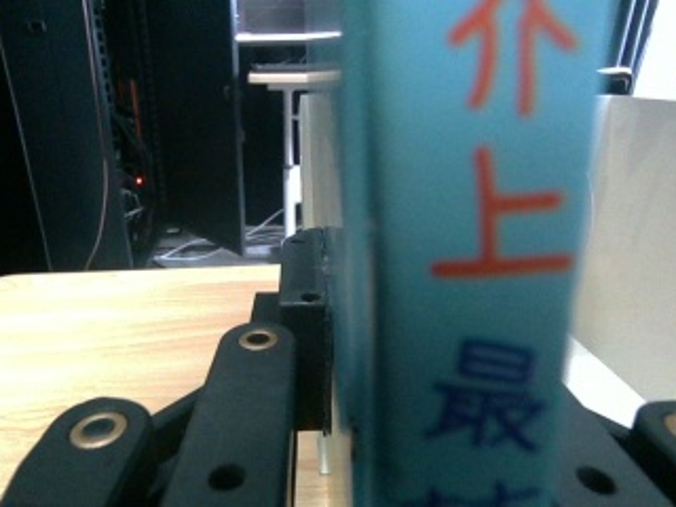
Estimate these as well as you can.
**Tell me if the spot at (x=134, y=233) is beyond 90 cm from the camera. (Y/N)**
Y

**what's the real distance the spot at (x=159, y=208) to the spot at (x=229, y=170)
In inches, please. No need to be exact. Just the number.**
19

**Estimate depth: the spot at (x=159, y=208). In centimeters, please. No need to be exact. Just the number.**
187

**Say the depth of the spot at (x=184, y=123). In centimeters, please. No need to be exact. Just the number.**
169

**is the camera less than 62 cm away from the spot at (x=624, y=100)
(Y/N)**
Y

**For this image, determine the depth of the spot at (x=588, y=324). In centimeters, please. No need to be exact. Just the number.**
34

